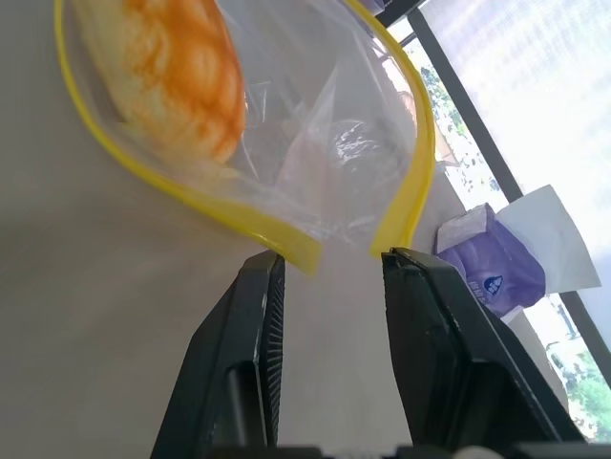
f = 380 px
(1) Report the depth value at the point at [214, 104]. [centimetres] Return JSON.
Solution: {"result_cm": 13.5}
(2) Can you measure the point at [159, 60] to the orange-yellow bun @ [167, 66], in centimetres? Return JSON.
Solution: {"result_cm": 0.3}
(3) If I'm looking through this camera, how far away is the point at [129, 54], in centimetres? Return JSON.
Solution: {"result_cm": 12.1}
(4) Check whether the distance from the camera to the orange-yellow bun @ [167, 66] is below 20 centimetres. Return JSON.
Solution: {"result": true}
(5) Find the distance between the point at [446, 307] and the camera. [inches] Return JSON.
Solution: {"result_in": 2.6}
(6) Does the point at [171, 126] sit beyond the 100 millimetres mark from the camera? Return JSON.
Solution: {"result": true}
